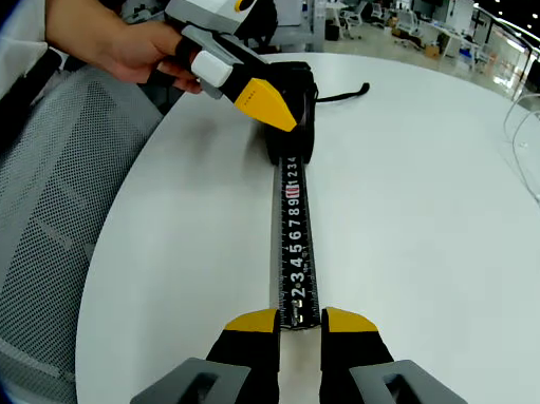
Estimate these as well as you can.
Find the true width of the tape measure @ (297, 283).
Answer: It's about 20 mm across.
